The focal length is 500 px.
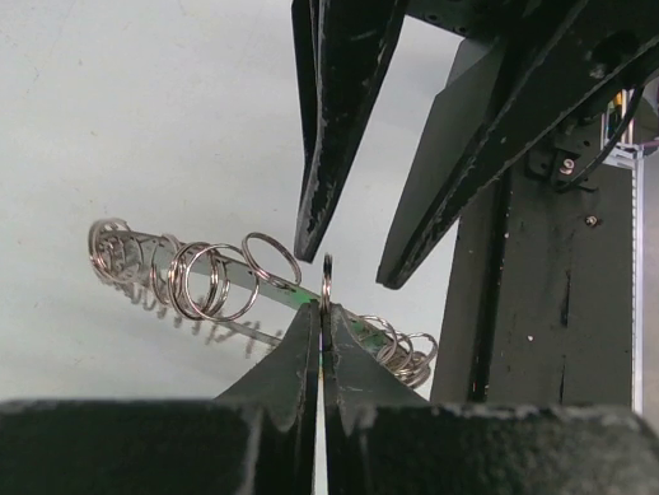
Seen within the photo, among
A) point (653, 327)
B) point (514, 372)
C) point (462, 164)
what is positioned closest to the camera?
point (462, 164)

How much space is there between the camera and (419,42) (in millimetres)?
506

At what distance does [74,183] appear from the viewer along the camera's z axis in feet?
1.323

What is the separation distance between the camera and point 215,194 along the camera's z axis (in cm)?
41.5

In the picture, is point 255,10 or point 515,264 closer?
point 515,264

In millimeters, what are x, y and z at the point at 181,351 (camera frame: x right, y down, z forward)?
(-110, 77, 365)

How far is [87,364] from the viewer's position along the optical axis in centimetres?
35.3

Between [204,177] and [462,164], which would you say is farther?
[204,177]

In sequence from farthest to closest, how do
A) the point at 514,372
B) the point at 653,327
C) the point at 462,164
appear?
the point at 653,327
the point at 514,372
the point at 462,164

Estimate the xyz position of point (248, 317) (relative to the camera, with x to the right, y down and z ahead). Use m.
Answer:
(-0.062, 0.054, 0.381)

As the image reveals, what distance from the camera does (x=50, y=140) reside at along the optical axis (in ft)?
1.361

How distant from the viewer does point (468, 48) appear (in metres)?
0.127

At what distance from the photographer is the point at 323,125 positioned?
11.2cm

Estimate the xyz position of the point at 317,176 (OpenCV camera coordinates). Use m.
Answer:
(-0.003, -0.017, 0.121)

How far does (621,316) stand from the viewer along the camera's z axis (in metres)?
0.415

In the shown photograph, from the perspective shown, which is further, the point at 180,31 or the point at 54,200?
the point at 180,31

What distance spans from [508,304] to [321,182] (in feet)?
1.081

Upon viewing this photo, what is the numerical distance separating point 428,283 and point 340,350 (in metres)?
0.315

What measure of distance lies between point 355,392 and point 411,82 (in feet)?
1.476

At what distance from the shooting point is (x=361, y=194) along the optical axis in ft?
1.422

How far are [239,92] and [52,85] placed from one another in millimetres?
163

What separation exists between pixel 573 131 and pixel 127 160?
40.7 centimetres
